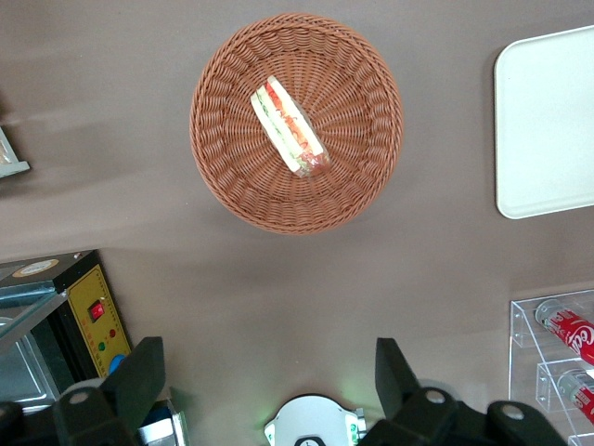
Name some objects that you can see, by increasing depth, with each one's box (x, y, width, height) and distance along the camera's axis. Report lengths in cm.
- wrapped sandwich: [251, 76, 79, 101]; 44.6 cm
- black and yellow machine: [0, 250, 131, 162]; 50.6 cm
- brown wicker basket: [190, 14, 213, 220]; 51.5 cm
- white tray: [495, 26, 99, 192]; 52.5 cm
- red cola bottle: [536, 299, 58, 66]; 56.5 cm
- clear acrylic rack: [509, 290, 85, 156]; 67.8 cm

